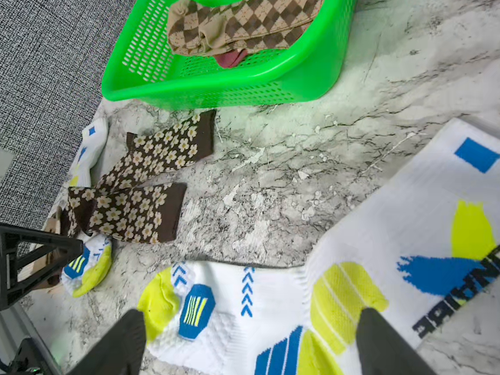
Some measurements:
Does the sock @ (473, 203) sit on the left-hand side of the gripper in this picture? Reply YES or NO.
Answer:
NO
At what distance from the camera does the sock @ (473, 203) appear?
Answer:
7.9 inches
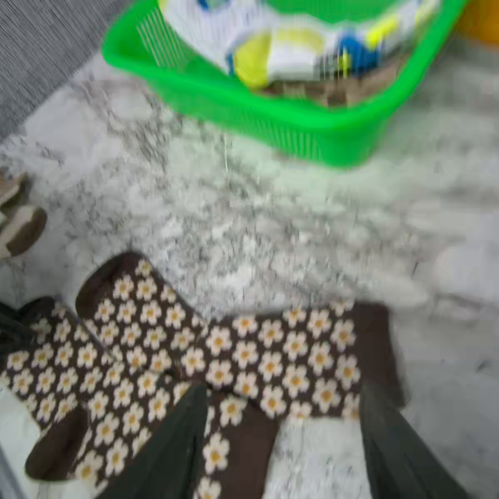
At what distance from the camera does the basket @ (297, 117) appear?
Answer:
8.3 inches
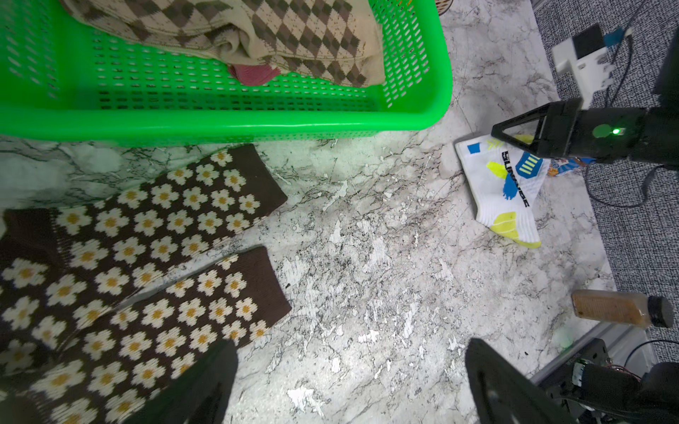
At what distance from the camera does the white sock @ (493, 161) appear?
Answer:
15.4 inches
